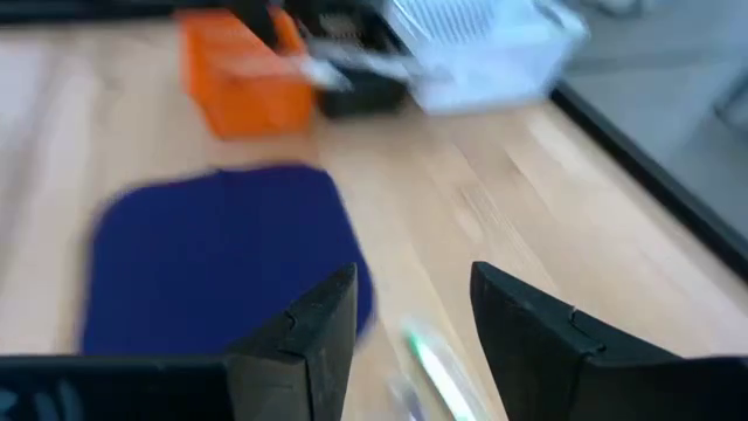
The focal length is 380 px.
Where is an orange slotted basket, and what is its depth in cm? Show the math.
Position in the image: (248, 87)
Opposite edges: (183, 77), (297, 67)
Size in pixels = √((297 - 183)² + (77 - 67)²) = 114 px
Real size ≈ 10.1 cm
Distance from the camera = focal length · real size / size in pixels = 380 · 10.1 / 114 = 33.7 cm
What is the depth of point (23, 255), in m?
0.263
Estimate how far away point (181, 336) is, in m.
0.237
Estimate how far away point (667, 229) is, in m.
0.339
